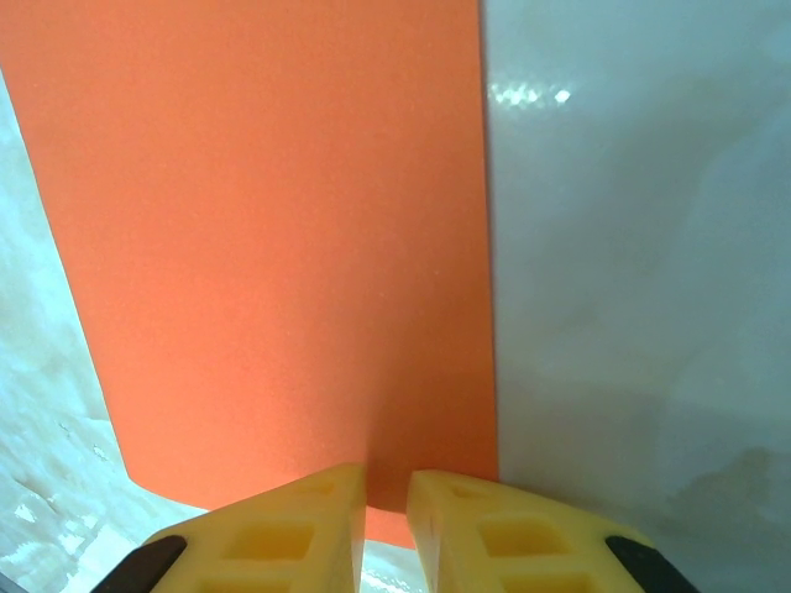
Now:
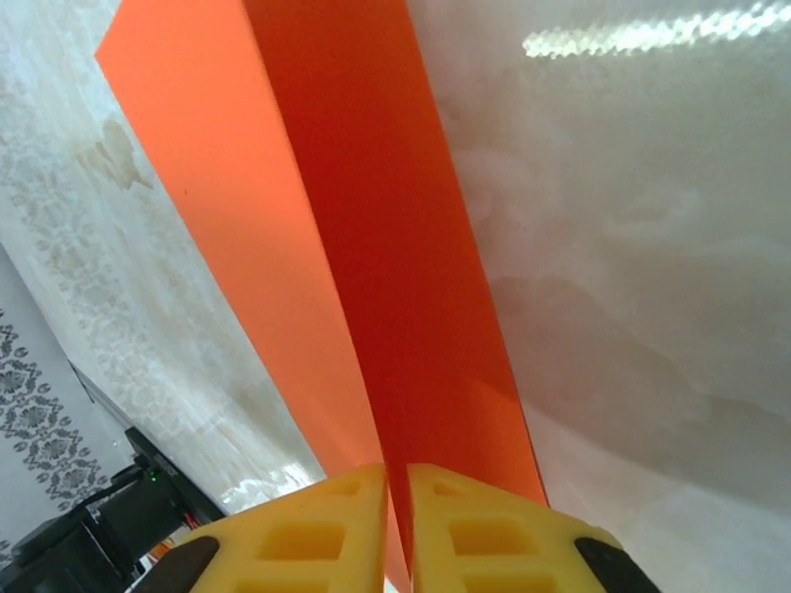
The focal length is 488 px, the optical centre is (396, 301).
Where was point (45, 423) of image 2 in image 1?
out of view
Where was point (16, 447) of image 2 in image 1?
out of view
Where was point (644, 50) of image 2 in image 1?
out of view
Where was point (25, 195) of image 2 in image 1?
out of view
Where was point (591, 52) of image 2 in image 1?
out of view
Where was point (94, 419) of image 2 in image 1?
out of view
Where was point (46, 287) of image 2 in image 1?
out of view
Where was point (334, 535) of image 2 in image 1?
on the gripper
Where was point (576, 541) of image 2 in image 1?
on the gripper
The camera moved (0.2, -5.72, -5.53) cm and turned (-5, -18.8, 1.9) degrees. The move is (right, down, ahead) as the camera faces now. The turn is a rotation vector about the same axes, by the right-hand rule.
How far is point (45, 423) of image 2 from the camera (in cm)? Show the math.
Match in image 1: out of view, so can't triangulate
Estimated depth: about 63.7 cm
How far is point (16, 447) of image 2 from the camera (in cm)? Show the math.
Match in image 1: out of view, so can't triangulate
Estimated depth: about 62.1 cm
